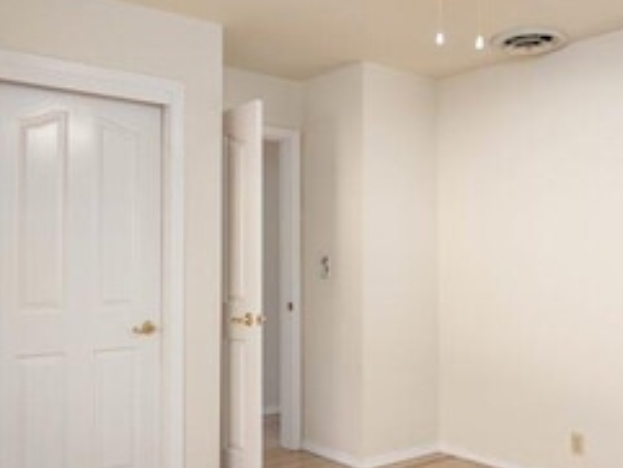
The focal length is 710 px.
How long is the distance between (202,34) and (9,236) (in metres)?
1.36

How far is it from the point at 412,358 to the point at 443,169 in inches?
49.3

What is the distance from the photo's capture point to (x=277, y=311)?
19.0ft

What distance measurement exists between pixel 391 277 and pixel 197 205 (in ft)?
4.69

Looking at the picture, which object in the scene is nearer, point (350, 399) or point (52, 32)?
point (52, 32)

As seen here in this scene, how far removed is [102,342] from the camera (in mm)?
3405

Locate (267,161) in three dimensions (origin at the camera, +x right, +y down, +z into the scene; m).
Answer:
(-0.33, -0.56, 5.65)

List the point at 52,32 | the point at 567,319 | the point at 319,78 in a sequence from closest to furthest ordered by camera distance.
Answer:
the point at 52,32 < the point at 567,319 < the point at 319,78

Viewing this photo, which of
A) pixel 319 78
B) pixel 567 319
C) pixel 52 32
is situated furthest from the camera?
pixel 319 78

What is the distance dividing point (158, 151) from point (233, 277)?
31.5 inches

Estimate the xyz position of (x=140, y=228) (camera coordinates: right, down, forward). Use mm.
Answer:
(-817, -19, 3516)

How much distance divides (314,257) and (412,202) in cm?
74

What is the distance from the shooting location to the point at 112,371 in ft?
11.3

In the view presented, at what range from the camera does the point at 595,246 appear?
12.3ft

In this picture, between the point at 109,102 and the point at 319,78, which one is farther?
the point at 319,78

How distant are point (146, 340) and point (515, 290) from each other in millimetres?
2125

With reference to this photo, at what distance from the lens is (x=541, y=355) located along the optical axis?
4.01m

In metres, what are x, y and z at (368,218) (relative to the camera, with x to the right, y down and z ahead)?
(0.36, -0.09, 4.34)

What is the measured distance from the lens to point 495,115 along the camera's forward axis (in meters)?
4.32

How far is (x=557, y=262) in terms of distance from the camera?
155 inches

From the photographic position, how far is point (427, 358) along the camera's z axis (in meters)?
4.61

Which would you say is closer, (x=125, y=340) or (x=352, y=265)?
(x=125, y=340)

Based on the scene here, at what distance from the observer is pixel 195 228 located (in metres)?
3.58
